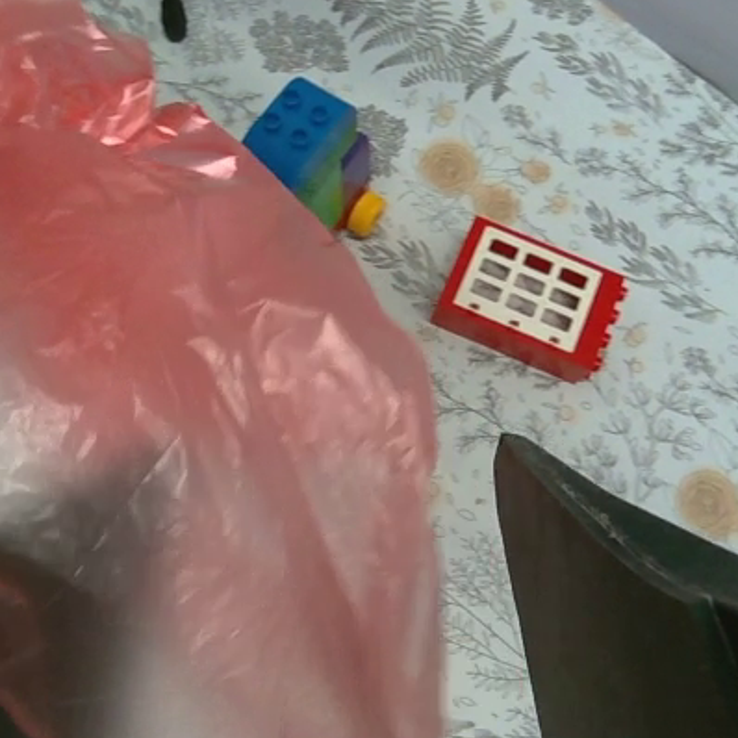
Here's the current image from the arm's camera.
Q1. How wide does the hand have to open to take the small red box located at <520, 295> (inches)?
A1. 3.8

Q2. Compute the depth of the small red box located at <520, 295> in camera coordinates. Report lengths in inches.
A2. 16.6

